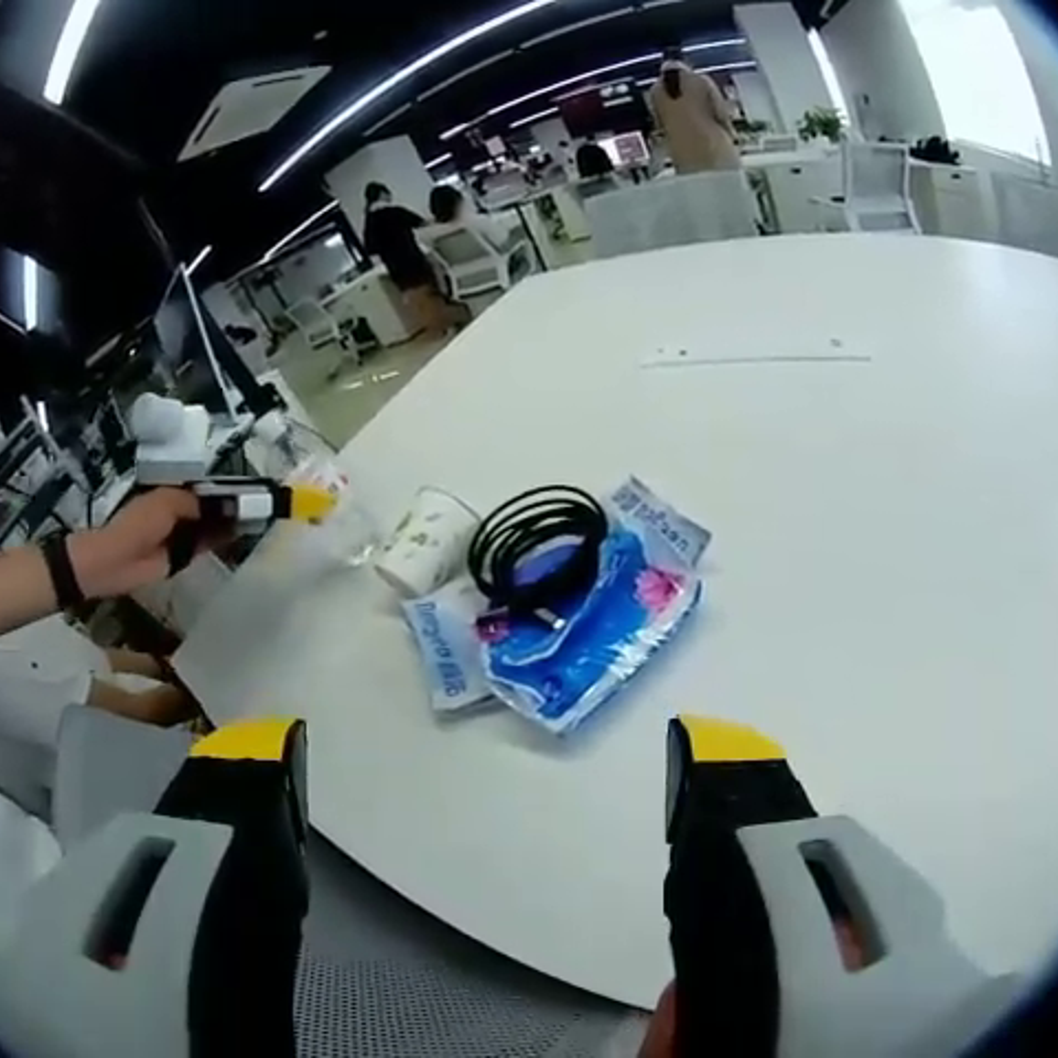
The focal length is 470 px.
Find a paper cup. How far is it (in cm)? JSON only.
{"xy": [424, 549], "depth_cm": 36.0}
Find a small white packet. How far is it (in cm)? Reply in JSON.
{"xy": [439, 618], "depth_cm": 34.4}
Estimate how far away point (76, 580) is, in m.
0.260
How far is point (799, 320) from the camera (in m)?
0.451
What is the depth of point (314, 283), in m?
4.606
